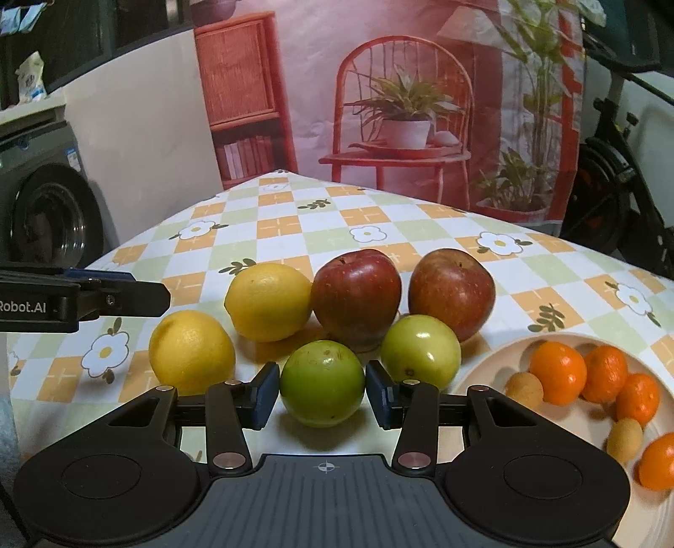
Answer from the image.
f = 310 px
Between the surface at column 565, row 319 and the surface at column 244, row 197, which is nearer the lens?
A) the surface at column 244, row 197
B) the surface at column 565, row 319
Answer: B
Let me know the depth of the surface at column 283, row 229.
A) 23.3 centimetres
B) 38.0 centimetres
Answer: B
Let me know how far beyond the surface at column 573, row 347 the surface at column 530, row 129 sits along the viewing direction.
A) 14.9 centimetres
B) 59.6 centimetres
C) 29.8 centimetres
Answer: B
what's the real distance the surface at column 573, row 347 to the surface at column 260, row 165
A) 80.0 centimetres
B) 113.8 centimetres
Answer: A
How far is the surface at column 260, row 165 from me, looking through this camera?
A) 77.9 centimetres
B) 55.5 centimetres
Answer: A
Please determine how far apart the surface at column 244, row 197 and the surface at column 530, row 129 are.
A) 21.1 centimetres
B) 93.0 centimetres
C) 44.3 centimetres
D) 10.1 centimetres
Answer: B
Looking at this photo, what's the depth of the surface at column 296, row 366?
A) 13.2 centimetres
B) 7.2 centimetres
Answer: A
